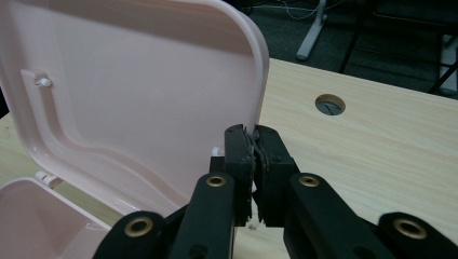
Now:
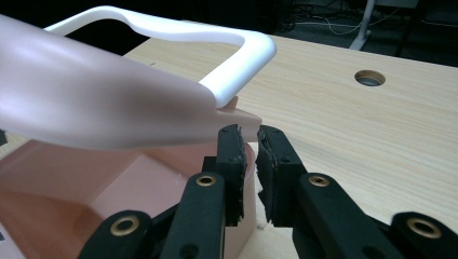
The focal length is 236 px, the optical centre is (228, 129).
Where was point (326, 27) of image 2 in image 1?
[284, 11]
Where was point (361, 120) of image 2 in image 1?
[323, 160]
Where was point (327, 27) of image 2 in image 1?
[285, 11]
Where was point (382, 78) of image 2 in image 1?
[342, 103]
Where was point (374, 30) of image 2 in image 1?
[330, 15]
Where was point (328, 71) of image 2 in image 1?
[288, 97]
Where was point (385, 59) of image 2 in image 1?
[344, 80]
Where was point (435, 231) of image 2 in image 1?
on the gripper
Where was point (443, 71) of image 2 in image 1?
[398, 94]
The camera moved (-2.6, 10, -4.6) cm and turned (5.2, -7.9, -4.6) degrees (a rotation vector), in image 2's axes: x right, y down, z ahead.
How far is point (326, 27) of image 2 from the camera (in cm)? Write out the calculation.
In image 1: (284, 11)
Lens distortion: small
With the camera's turn undone = (284, 11) rotated by (-5.2, 7.9, 4.6) degrees = (325, 38)
Disparity in y = 38 - 27 = 11 px
Pixels from centre = 38 - 129 = -91 px
Depth = (focal length * move down - pixels from centre * move ahead) / disparity = (236 * 10 - (-91) * (-4.6)) / 11 = (2360 - 418.6) / 11 = 1941.4 / 11 = 176.5 cm
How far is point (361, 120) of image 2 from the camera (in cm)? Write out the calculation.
In image 1: (323, 160)
Lens distortion: small
With the camera's turn undone = (323, 160) rotated by (-5.2, 7.9, 4.6) degrees = (361, 195)
Disparity in y = 195 - 120 = 75 px
Pixels from centre = 195 - 129 = 66 px
Depth = (focal length * move down - pixels from centre * move ahead) / disparity = (236 * 10 - 66 * (-4.6)) / 75 = (2360 - (-303.6)) / 75 = 2663.6 / 75 = 35.5 cm
